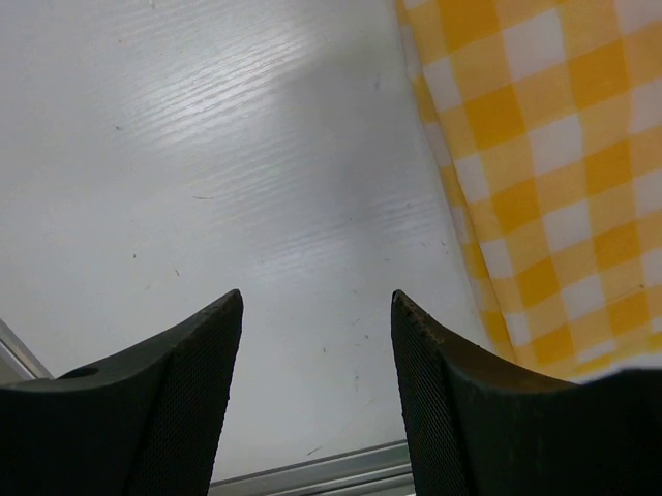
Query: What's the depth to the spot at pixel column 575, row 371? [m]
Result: 0.270 m from the camera.
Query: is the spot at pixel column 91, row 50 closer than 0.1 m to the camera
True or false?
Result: false
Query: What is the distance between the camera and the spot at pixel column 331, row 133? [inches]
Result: I'd estimate 8.7 in.
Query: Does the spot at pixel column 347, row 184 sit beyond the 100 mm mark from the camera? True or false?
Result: true
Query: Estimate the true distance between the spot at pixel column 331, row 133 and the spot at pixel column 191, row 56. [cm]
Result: Looks like 8.0 cm.
